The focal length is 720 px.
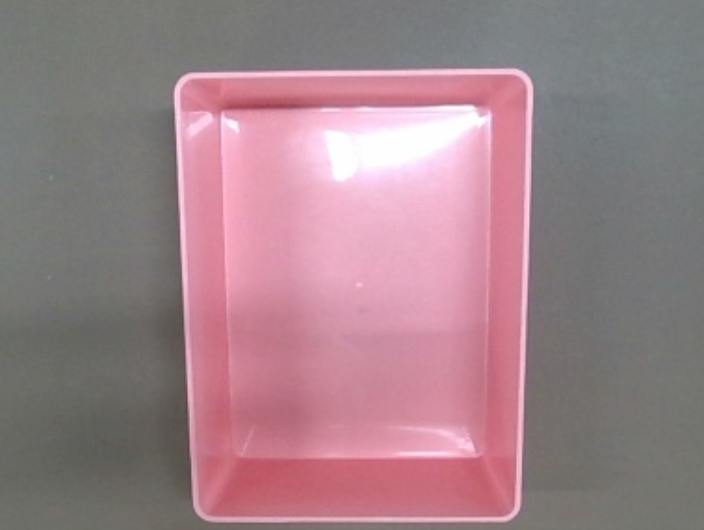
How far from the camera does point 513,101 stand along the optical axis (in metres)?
0.52

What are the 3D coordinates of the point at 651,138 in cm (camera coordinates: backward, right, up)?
(-58.1, 24.1, 10.1)

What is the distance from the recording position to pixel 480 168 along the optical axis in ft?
1.93

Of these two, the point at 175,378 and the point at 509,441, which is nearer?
the point at 509,441

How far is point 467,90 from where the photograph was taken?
0.53 m

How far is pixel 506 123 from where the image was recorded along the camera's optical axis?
1.770 feet

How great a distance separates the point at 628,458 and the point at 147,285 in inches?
17.24

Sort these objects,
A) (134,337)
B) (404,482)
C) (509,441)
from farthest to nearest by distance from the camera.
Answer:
(134,337) → (404,482) → (509,441)

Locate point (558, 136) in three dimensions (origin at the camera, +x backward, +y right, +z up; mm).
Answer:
(-583, 166, 103)

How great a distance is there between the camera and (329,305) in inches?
23.72

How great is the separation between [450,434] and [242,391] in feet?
0.60

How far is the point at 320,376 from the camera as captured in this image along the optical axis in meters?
0.61

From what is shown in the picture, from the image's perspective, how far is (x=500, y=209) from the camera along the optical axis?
56.1 centimetres

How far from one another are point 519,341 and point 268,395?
22.3cm

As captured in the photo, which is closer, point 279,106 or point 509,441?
point 509,441

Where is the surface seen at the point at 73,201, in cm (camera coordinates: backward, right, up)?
(-59.9, -23.1, 5.2)

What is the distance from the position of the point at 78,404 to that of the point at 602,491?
462 millimetres

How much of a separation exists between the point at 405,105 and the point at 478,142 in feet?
0.22

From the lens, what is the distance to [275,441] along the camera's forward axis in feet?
2.02

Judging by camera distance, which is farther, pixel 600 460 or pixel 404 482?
pixel 600 460

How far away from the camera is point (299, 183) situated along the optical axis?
0.59 meters

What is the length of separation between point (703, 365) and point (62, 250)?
21.60 inches

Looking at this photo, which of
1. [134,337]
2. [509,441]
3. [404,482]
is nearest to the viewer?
[509,441]
